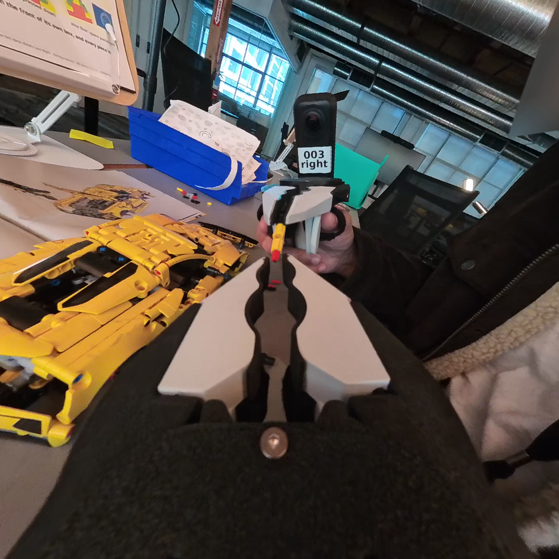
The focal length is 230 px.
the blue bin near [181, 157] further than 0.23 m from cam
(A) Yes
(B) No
(A)
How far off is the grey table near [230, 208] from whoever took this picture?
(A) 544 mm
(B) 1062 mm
(A)
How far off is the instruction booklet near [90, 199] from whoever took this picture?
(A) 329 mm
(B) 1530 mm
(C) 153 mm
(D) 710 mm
(A)
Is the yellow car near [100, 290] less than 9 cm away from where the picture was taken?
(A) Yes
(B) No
(B)
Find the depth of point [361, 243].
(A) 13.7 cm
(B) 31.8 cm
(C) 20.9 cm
(B)
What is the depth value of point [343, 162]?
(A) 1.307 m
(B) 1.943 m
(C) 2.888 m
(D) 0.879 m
(A)
